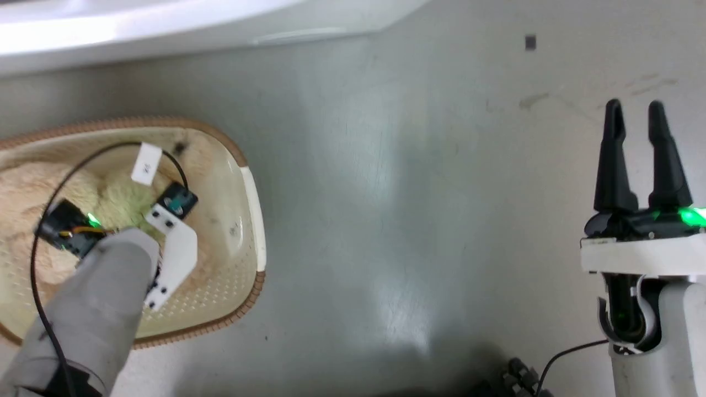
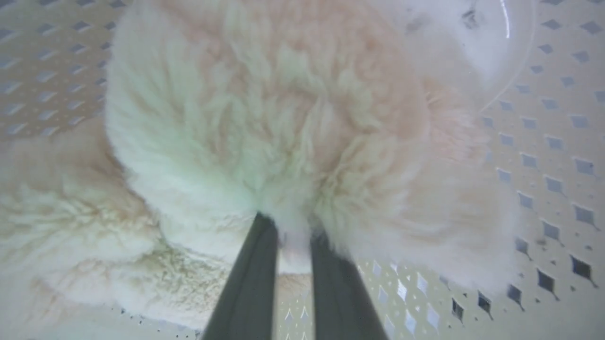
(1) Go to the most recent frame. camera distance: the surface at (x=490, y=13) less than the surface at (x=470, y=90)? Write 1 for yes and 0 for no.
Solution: 1
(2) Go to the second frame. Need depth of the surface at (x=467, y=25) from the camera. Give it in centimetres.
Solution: ~11.9 centimeters
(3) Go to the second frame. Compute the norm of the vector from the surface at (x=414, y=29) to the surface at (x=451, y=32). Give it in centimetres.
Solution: ~2.0 centimeters
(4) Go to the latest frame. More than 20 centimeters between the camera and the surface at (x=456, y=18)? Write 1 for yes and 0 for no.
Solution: 0
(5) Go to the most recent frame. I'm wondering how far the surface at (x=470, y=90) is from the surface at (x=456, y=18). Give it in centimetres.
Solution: ~4.1 centimeters
